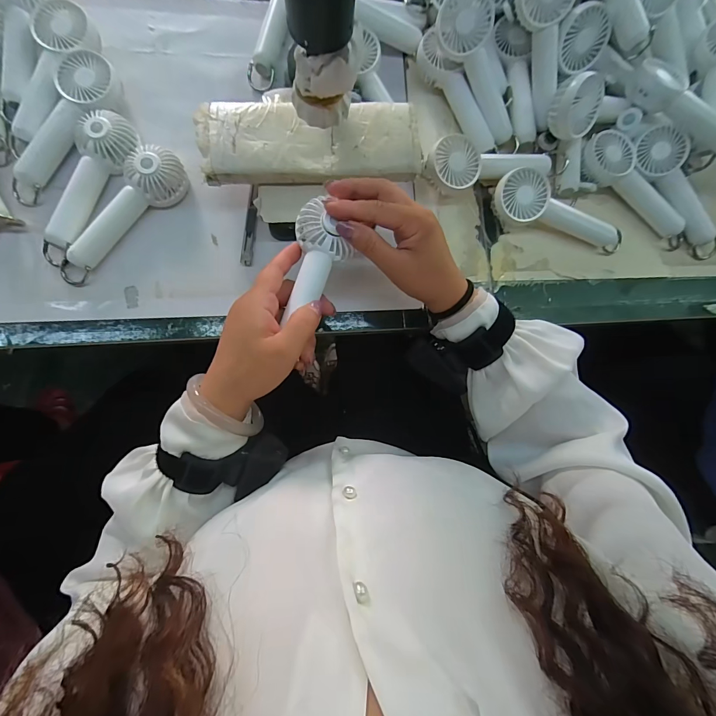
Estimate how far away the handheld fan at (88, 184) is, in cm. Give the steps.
Endpoints: (124, 117), (43, 255)
True size ≈ 16.1 cm
Size in pixels = √((124 − 43)² + (255 − 117)²) = 160 px
Focal length ≈ 350 px
Depth = focal length × true size / size in pixels = 350 × 16.1 / 160 = 35.2 cm
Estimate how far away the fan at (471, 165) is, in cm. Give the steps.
Endpoints: (432, 147), (547, 175)
True size ≈ 13.3 cm
Size in pixels = √((547 − 432)² + (175 − 147)²) = 118 px
Depth = focal length × true size / size in pixels = 350 × 13.3 / 118 = 39.4 cm
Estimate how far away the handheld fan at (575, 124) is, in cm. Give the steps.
Endpoints: (591, 70), (557, 194)
True size ≈ 14.4 cm
Size in pixels = √((591 − 557)² + (194 − 70)²) = 129 px
Depth = focal length × true size / size in pixels = 350 × 14.4 / 129 = 39.1 cm
